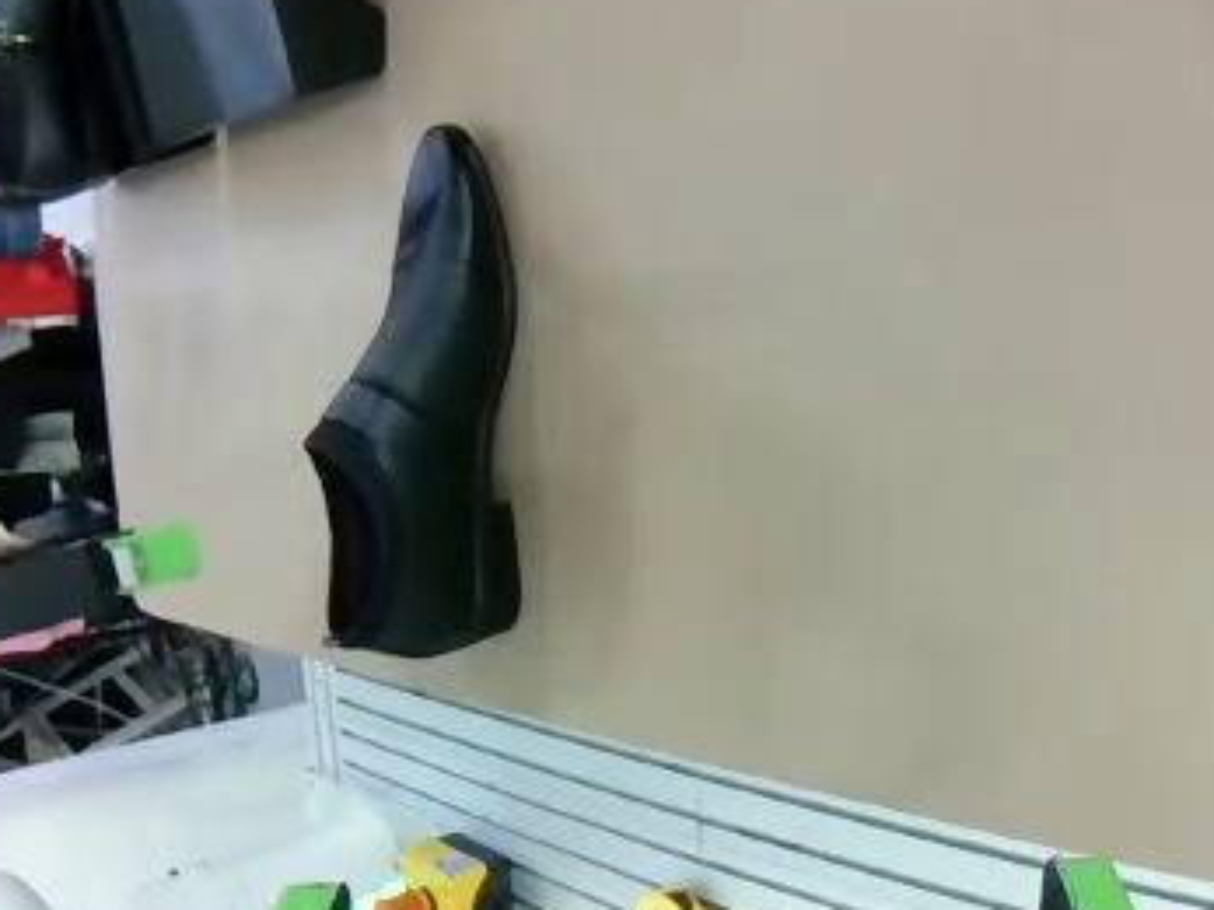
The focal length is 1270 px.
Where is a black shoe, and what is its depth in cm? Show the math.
Position in the image: (425, 579)
Endpoints: (410, 170), (416, 656)
Span in pixels = √((416 - 410)² + (656 - 170)²) = 486 px
Real span ≈ 25.3 cm
Distance = focal length · real span / span in pixels = 1270 · 25.3 / 486 = 66.1 cm
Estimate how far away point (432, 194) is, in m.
0.621
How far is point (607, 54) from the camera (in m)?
0.565
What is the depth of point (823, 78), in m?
0.482
